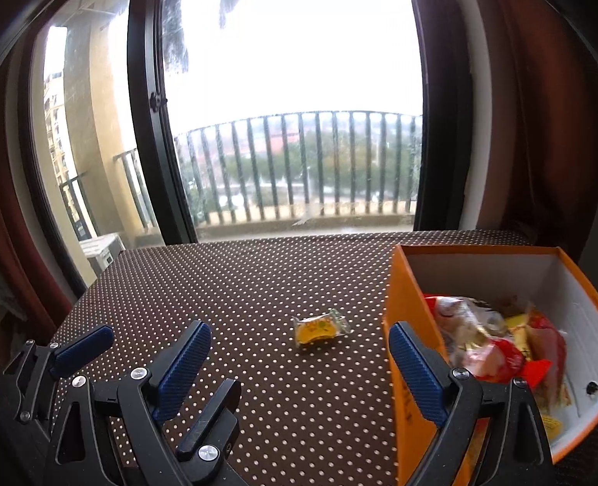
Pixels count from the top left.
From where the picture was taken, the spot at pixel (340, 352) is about 25.0 centimetres away.
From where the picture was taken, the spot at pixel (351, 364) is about 23.3 centimetres away.
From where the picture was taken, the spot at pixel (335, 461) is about 14.0 centimetres away.
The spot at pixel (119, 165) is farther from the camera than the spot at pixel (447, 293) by 141.1 centimetres.
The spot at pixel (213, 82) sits 46.8 centimetres from the camera.
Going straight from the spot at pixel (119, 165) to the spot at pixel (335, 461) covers 242.2 centimetres.
